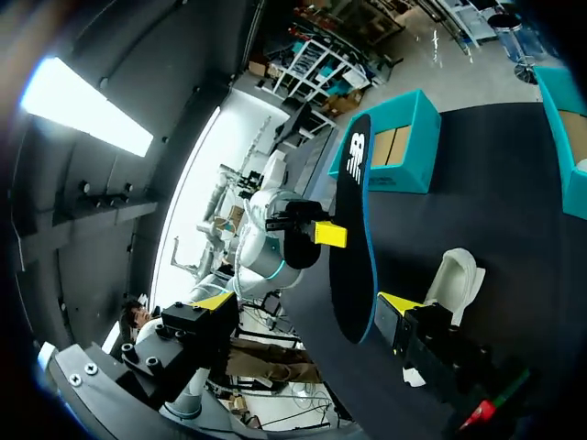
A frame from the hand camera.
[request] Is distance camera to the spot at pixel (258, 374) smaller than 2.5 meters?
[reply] yes
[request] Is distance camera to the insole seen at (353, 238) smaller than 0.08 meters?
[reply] no
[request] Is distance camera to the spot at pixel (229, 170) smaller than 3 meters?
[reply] yes
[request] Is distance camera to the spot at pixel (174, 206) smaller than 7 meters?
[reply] yes
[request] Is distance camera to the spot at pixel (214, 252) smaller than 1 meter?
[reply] no
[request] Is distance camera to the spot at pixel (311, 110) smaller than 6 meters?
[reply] yes
